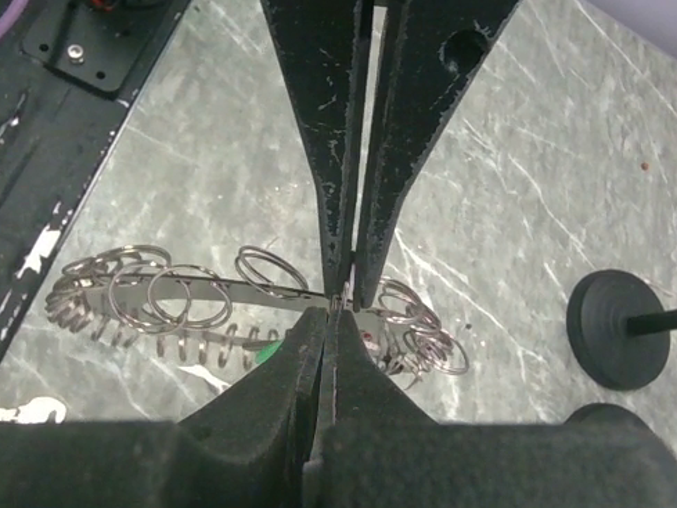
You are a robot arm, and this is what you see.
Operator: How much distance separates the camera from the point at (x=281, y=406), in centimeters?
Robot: 8.6 centimetres.
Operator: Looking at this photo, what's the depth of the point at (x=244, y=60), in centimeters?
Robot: 47.8 centimetres.
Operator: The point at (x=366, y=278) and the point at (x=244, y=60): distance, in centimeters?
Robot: 37.6 centimetres.
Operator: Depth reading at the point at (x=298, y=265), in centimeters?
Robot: 45.4 centimetres.
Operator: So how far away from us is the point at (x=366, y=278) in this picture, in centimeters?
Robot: 14.8 centimetres.
